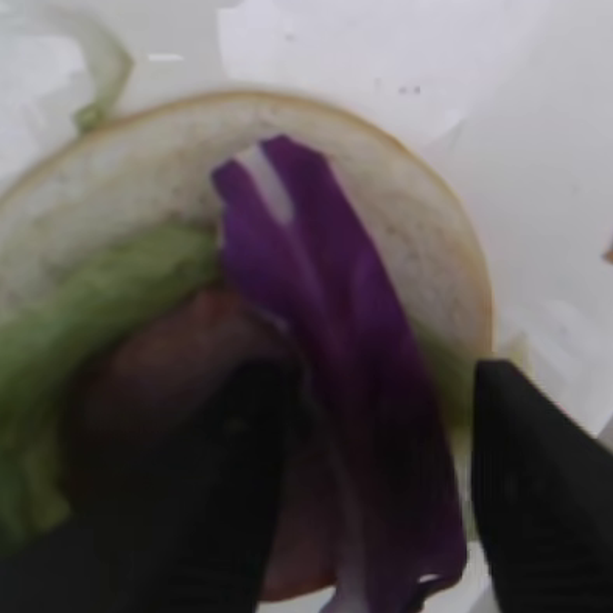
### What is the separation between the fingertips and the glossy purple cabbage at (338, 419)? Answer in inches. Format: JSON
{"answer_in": 0.5}

